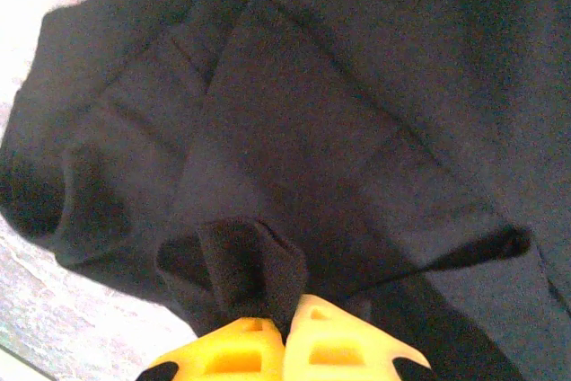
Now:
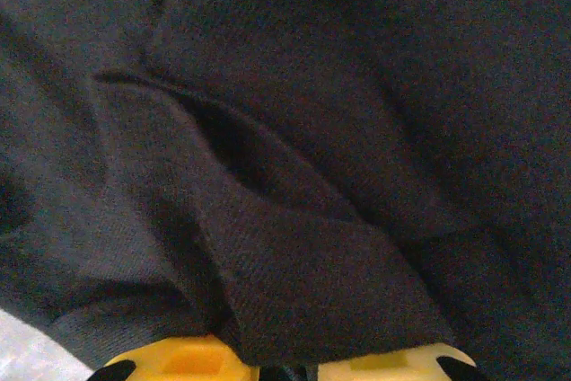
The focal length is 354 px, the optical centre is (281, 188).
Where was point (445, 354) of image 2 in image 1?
on the gripper
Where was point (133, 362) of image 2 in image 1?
on the gripper
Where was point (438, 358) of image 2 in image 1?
on the gripper
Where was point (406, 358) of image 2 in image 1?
on the gripper
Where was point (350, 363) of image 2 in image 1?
on the gripper
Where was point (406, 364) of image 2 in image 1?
on the gripper
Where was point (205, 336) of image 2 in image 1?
on the gripper
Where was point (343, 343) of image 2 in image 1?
on the gripper
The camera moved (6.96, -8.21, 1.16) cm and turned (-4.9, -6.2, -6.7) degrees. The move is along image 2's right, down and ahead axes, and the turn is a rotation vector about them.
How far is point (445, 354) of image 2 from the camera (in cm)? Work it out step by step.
In image 1: it moves with the camera, so can't triangulate
Depth by eye ≈ 6.4 cm
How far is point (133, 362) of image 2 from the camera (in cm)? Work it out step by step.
In image 1: it moves with the camera, so can't triangulate
Depth by eye ≈ 6.5 cm
